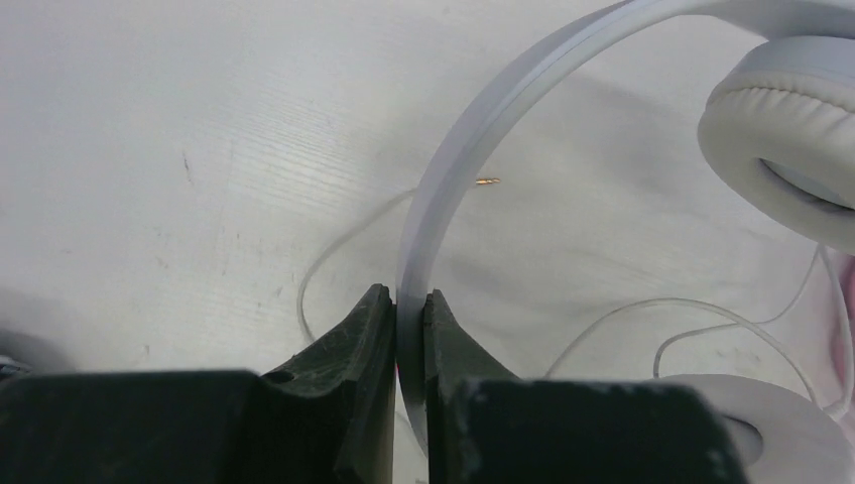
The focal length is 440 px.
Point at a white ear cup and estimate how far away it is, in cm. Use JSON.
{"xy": [775, 128], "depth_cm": 11.7}
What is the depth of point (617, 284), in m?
0.29
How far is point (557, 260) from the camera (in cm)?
27.9
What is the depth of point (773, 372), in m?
0.31
